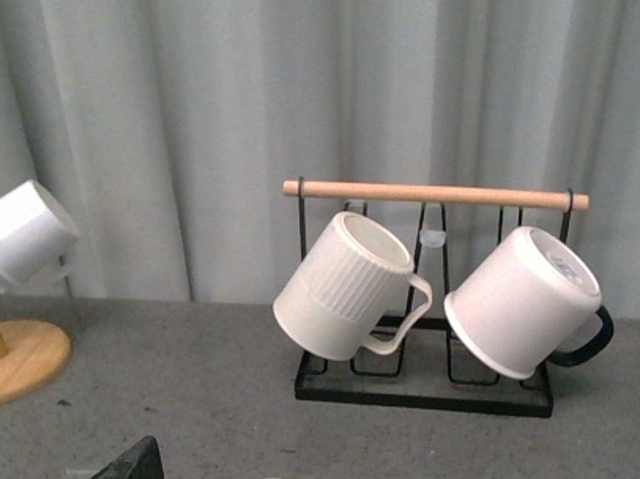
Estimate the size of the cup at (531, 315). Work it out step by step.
Physical size ≈ 10.9 cm
Endpoints: (483, 363), (584, 263)
Size in the image = √((584 − 483)² + (363 − 263)²) = 142 px
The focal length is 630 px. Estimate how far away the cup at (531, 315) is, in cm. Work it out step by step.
Depth = focal length × physical size / size in the image = 630 × 10.9 / 142 = 48.4 cm
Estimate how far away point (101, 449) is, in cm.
50.4
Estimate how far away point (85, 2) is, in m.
0.529
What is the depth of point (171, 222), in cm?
67.1
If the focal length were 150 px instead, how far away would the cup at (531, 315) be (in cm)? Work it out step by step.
Depth = focal length × physical size / size in the image = 150 × 10.9 / 142 = 11.5 cm
